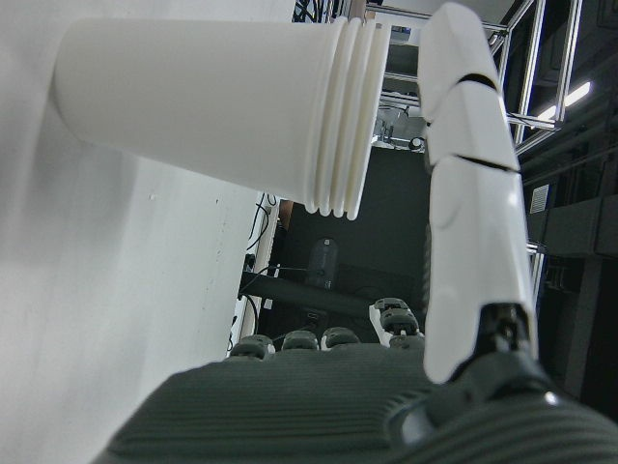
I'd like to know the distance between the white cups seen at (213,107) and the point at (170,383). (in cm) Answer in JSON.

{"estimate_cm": 9.4}

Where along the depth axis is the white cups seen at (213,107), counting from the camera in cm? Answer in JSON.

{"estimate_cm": 15.8}

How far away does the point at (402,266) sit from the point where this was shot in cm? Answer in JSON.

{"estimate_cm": 70.7}

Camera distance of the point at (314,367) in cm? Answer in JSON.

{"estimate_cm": 12.2}

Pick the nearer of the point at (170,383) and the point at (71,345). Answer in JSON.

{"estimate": "point at (170,383)"}

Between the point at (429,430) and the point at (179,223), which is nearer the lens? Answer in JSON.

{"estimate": "point at (429,430)"}

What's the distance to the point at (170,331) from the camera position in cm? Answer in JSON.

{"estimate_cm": 34.8}

